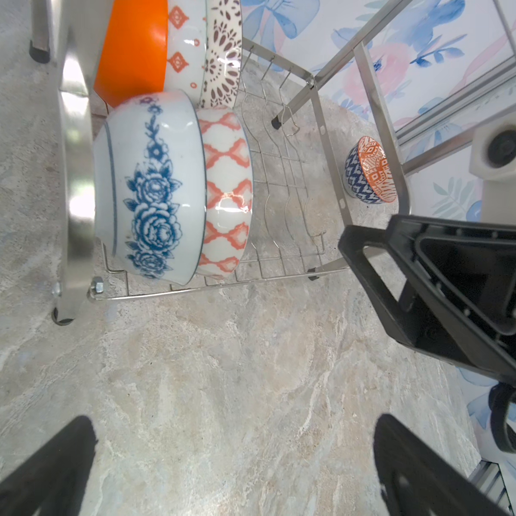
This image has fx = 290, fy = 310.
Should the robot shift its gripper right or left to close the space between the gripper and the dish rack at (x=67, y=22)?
left
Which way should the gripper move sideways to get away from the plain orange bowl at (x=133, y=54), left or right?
right
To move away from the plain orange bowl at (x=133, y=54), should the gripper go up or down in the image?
down
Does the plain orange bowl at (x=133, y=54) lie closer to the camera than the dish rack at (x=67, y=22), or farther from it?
farther
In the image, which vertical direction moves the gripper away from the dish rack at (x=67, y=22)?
down
